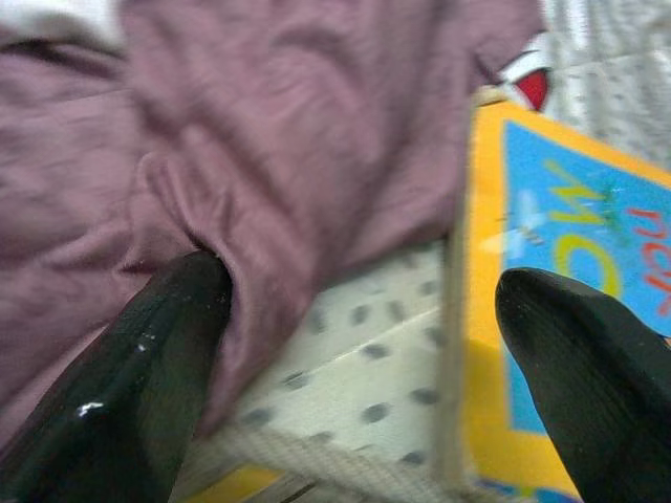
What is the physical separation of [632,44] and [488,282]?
0.25 metres

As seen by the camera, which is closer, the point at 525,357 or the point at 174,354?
the point at 174,354

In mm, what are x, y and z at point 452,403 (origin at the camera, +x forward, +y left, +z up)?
(127, -33, -46)

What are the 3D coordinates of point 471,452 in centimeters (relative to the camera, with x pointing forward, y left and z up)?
(11.9, -3.6, -5.6)

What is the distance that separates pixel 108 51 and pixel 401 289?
0.379ft

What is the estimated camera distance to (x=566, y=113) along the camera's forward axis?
224mm

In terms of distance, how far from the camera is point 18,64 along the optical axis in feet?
0.40

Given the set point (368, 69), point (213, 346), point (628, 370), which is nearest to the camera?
point (628, 370)

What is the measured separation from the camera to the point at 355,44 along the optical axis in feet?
0.37

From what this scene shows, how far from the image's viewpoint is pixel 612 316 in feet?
0.23

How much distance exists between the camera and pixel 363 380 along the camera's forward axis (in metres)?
0.12

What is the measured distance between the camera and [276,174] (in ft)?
0.32

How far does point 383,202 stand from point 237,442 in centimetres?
8.1

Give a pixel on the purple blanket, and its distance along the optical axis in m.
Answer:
(294, 137), 0.101 m

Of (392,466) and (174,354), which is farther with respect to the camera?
(392,466)

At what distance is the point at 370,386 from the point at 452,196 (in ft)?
0.23

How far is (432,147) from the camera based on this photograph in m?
0.14

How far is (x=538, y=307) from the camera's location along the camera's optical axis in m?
0.08
